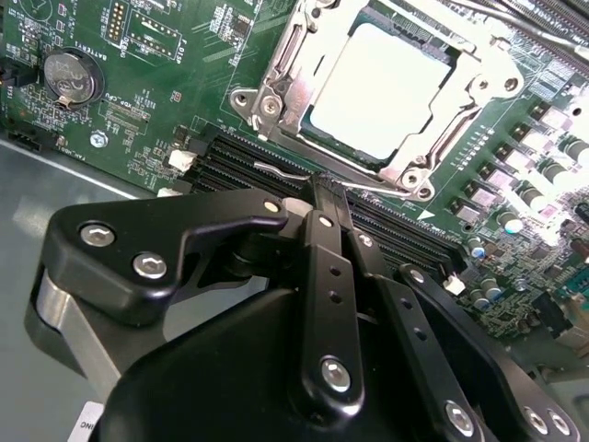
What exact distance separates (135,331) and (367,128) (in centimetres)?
11.5

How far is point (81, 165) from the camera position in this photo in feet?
0.568

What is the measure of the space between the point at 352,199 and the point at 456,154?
49 mm

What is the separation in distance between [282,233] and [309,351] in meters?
0.051

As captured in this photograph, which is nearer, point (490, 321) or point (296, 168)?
point (296, 168)

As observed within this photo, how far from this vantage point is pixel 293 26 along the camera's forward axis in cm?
13.3

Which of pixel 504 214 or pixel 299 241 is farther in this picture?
pixel 504 214

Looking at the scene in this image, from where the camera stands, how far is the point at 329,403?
2.39 inches

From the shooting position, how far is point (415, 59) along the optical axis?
5.27 inches

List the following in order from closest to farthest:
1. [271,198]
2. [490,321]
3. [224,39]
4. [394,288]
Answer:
[394,288]
[271,198]
[224,39]
[490,321]

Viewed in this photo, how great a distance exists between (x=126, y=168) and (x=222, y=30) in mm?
80

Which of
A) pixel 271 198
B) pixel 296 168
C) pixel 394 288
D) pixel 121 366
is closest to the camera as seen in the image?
pixel 121 366

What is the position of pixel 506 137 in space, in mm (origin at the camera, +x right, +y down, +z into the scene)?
(92, -35, 156)

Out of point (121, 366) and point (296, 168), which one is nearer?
point (121, 366)

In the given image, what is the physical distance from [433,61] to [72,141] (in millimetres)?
160

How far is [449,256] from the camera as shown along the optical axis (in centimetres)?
18.7

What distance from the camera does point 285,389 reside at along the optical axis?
0.066 metres

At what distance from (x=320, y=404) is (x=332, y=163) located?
0.394 feet

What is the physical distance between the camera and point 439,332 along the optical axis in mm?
103

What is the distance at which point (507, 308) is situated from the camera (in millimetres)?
211

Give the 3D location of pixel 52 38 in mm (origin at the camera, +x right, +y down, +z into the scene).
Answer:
(-96, -72, 144)

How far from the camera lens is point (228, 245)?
109mm

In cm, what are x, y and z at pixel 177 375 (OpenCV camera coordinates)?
(-1.9, 2.6, 6.0)
